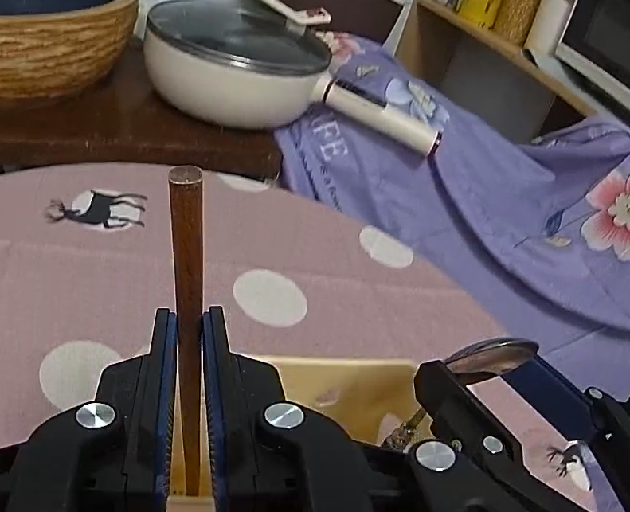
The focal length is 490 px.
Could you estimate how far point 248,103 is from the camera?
24.57 inches

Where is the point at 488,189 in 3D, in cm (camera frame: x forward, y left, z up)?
(74.8, -28.3, 9.7)

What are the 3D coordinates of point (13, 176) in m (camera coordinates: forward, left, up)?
(0.453, 0.325, 0.082)

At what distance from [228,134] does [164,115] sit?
0.319 feet

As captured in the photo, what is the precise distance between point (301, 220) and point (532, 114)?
75.6cm

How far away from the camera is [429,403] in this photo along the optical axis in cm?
17.2

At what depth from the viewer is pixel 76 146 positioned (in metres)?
0.536

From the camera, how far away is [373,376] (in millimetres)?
243

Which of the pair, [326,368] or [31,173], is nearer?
[326,368]

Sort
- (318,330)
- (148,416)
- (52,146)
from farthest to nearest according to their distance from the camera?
(52,146) → (318,330) → (148,416)

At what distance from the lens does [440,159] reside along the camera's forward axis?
28.33 inches

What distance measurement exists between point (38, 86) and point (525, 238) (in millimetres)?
726

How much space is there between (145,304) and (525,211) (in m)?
0.608

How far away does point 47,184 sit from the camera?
0.465 m

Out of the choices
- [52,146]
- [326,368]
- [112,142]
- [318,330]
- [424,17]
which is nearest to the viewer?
[326,368]

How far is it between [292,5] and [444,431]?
78.4cm

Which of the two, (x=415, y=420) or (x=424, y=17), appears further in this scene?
(x=424, y=17)

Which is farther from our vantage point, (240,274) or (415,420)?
(240,274)

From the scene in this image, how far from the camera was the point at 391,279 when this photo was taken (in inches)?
21.40

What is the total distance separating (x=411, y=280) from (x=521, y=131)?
714mm

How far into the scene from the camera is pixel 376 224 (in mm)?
730

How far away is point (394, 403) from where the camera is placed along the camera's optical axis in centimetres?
25.0

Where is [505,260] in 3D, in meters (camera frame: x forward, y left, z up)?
(0.697, -0.288, -0.014)
